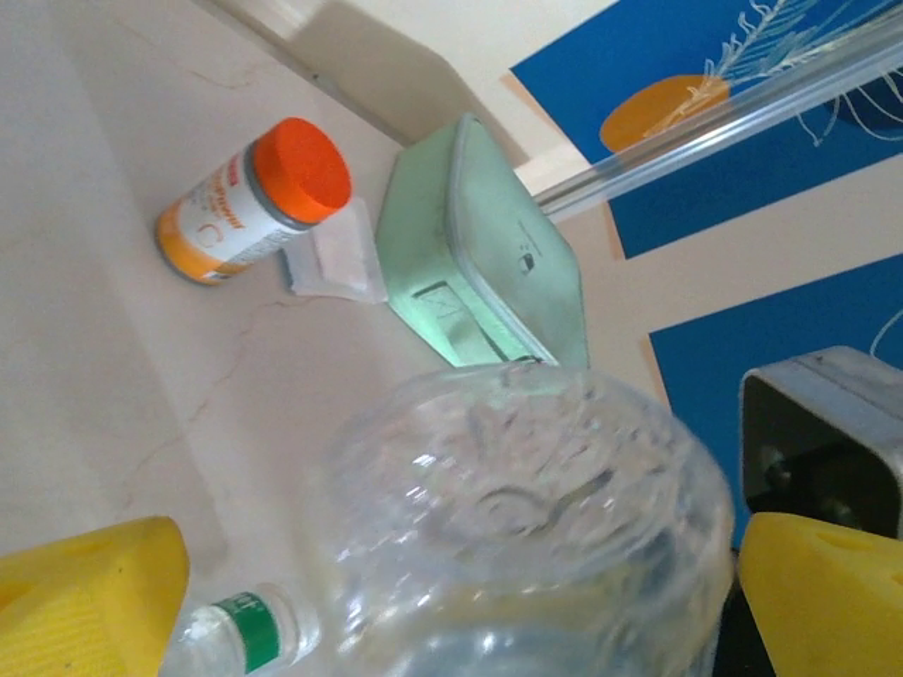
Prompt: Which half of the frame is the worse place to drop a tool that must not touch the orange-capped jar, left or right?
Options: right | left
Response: left

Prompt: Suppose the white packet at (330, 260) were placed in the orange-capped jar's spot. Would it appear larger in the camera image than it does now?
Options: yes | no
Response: yes

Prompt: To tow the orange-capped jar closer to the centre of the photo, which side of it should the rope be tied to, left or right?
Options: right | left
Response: right

